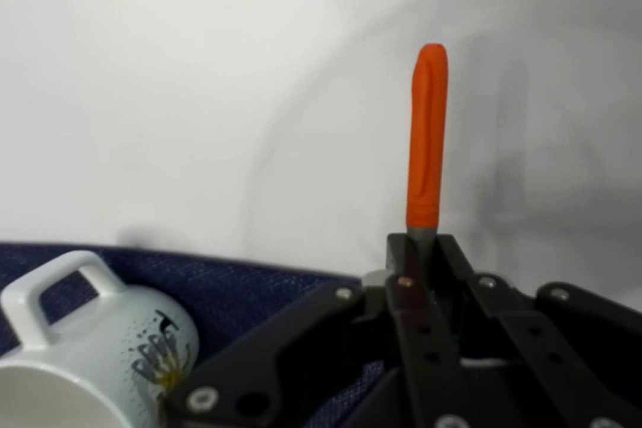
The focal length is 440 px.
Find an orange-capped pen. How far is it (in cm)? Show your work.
Location: (426, 142)
Endpoints: (409, 156), (442, 158)
Size in the image = √((442 - 409)² + (158 - 156)²) = 33 px
Physical size ≈ 1.1 cm
Depth = focal length · physical size / size in the image = 440 · 1.1 / 33 = 14.7 cm
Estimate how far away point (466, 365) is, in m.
0.09
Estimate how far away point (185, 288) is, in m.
0.27
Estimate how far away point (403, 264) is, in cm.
14.1
